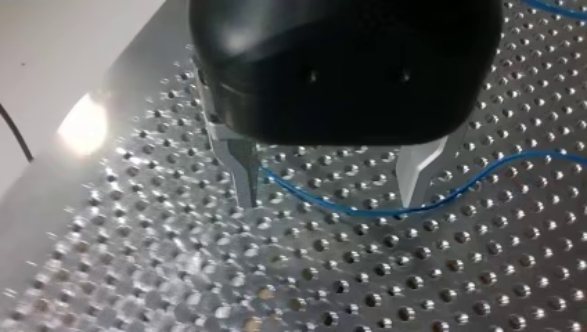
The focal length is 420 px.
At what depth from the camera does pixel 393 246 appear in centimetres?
26.9

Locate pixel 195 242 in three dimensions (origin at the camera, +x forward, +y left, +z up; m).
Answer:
(0.271, 0.066, -0.041)

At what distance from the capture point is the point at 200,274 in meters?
0.261

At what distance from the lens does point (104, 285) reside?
25.9 centimetres

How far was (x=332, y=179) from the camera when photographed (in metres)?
0.292

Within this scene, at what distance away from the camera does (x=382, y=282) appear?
0.256 metres

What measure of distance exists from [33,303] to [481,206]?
28.7 cm

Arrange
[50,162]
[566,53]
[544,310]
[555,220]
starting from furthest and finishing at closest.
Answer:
[566,53] → [50,162] → [555,220] → [544,310]

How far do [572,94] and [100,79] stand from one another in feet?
1.204

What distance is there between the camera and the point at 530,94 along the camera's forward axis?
32.1 centimetres

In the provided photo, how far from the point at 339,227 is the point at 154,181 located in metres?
0.132

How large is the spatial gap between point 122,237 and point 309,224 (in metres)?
0.122

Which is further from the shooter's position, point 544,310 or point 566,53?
point 566,53

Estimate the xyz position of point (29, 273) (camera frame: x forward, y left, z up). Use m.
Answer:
(0.264, 0.168, -0.059)

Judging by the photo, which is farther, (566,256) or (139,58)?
(139,58)

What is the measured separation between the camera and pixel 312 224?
0.276 metres

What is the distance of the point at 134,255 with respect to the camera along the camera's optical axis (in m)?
0.268

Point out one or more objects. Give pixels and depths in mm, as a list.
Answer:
- perforated table (82, 125): 316 mm
